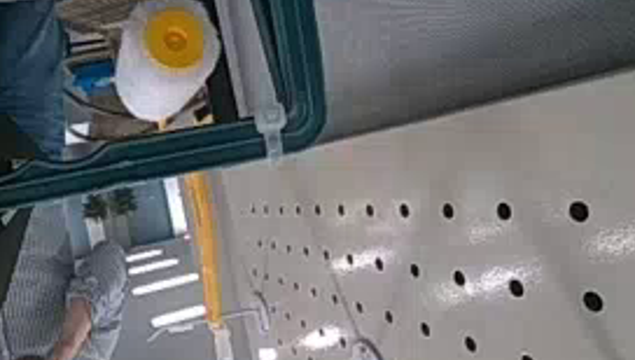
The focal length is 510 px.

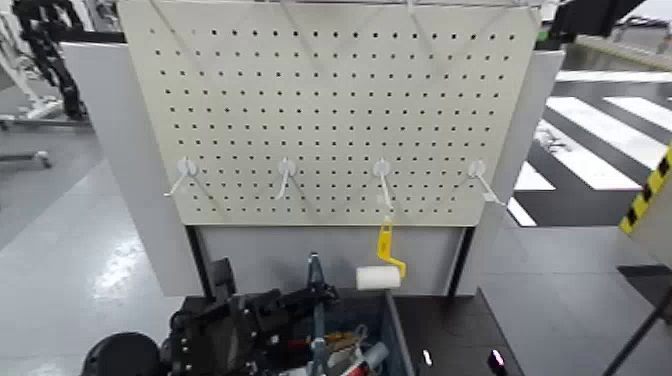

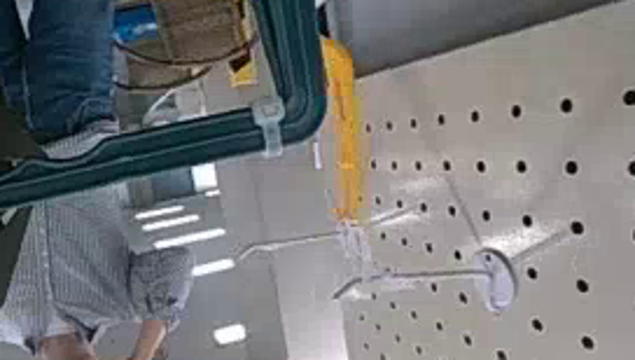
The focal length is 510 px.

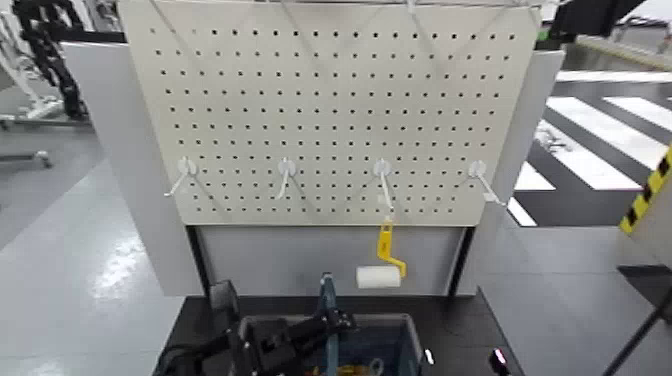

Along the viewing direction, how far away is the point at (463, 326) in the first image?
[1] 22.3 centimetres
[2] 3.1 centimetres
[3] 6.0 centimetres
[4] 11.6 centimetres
1
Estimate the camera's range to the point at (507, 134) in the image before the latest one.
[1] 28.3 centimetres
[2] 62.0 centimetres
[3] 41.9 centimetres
1
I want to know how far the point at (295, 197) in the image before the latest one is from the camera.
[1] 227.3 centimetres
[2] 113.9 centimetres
1
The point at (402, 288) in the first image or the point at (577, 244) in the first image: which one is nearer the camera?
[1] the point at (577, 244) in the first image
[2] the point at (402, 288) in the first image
1
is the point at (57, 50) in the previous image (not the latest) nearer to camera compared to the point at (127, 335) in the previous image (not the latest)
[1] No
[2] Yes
2
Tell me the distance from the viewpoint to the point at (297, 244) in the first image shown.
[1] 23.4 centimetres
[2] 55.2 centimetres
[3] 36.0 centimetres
3
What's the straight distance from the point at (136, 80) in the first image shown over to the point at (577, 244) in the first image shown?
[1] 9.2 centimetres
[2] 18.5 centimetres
2
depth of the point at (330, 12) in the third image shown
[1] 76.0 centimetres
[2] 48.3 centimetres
2
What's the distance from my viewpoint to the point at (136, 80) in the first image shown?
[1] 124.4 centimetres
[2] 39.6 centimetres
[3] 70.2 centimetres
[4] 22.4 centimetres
4
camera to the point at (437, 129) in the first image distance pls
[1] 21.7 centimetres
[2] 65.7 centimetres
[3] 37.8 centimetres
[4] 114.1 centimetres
1
